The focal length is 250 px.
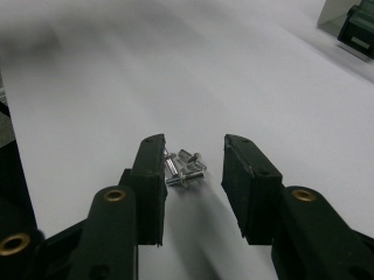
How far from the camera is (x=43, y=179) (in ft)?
0.419

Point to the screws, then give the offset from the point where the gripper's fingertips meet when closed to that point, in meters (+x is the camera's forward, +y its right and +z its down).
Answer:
[183, 169], offset (0.013, -0.004, 0.008)

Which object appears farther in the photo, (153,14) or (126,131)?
(153,14)

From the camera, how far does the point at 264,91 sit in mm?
161

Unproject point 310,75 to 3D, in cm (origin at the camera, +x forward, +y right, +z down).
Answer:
(16.9, 8.0, -4.2)

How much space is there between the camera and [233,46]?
189mm

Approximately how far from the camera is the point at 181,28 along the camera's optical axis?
0.205 metres

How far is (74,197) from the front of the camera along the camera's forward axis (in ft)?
0.399

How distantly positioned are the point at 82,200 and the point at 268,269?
88 millimetres

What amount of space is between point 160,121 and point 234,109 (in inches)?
1.75

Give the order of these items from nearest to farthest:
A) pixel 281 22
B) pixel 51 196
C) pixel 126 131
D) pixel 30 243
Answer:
1. pixel 30 243
2. pixel 51 196
3. pixel 126 131
4. pixel 281 22

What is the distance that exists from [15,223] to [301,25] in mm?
268

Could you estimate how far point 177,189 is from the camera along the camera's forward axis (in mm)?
124

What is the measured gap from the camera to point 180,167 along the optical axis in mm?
127

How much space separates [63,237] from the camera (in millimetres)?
59

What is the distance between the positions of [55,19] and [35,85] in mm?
88

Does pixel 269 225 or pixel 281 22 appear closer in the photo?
pixel 269 225

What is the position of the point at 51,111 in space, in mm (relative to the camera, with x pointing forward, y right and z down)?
(155, -85, -18)
